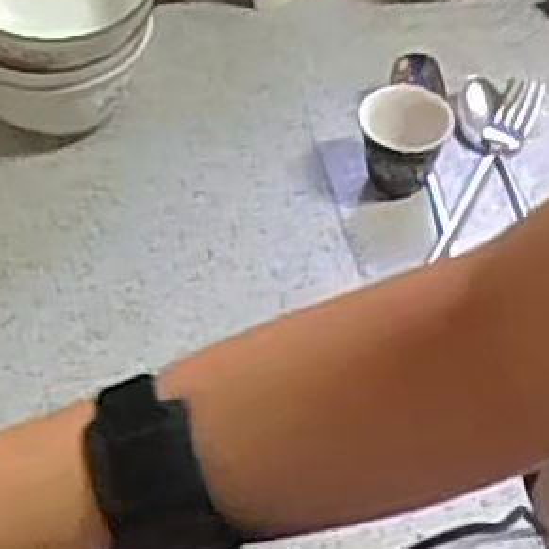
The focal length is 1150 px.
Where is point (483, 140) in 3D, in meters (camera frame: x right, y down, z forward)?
(0.132, -0.085, 0.733)

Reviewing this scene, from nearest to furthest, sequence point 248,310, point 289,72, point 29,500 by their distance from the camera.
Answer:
point 29,500, point 248,310, point 289,72

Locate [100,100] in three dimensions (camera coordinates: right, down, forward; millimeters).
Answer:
(-106, -106, 698)

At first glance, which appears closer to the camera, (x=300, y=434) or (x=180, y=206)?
(x=300, y=434)

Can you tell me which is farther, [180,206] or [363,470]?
[180,206]

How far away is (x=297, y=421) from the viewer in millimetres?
378

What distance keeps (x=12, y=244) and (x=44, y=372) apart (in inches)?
3.54

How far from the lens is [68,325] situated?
0.65 meters

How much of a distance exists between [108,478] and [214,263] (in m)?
0.31

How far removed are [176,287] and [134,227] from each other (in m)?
0.05

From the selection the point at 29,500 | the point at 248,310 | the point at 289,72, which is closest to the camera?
the point at 29,500

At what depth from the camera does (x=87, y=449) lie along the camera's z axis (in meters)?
0.38

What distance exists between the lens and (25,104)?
0.68 meters

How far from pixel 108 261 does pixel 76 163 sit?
0.08 m

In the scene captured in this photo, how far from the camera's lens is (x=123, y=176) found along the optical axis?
711 millimetres

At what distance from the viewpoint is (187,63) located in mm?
777

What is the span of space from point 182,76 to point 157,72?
1.6cm

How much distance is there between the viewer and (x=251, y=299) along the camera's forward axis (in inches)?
26.08

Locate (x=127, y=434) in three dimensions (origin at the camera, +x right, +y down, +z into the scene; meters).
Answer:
(-0.048, 0.052, 0.377)

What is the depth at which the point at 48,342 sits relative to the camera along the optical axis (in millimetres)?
640

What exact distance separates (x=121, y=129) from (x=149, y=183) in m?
0.05

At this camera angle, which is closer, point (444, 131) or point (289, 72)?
point (444, 131)

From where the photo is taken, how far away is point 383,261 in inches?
27.05
